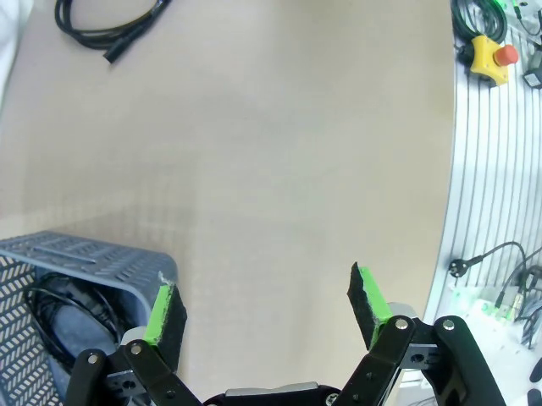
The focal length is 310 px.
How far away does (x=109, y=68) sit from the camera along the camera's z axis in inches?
11.72

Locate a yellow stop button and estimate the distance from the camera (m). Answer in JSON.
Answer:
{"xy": [491, 56], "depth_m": 0.413}

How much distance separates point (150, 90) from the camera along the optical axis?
0.305m

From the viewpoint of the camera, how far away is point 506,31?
0.454 metres

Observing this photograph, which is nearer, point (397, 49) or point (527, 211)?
point (397, 49)

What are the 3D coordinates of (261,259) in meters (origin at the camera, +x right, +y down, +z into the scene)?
(-0.013, 0.057, 0.334)

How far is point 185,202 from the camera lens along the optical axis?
12.67 inches

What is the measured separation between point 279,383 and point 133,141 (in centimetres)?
34.5

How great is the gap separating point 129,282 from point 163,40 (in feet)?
0.866

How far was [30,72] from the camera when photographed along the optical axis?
28.6 centimetres

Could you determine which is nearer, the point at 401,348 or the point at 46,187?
the point at 401,348

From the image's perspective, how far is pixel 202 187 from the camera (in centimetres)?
32.1

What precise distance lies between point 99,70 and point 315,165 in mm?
277

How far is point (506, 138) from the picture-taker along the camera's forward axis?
1.600 ft

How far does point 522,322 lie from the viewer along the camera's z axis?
17.65 inches

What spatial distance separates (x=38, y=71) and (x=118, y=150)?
0.585 feet

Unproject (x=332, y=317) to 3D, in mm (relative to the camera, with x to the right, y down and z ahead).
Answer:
(71, 132, 348)

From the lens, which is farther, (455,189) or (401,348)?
(455,189)
